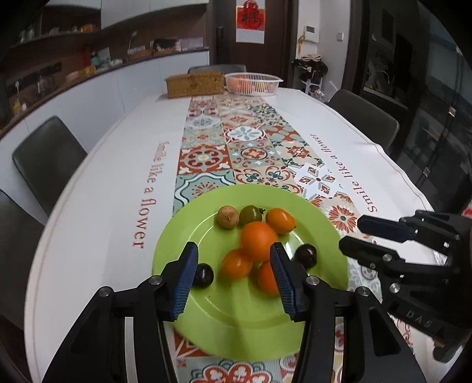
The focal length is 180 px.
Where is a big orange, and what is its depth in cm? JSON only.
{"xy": [258, 237], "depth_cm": 16.6}
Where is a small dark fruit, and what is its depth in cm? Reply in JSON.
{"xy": [203, 275], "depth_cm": 16.4}
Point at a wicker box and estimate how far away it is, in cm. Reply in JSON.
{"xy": [195, 84], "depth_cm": 64.9}
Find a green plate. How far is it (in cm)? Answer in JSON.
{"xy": [189, 224], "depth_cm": 21.5}
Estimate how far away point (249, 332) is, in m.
0.135
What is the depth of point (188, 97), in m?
0.680
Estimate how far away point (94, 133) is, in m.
0.968
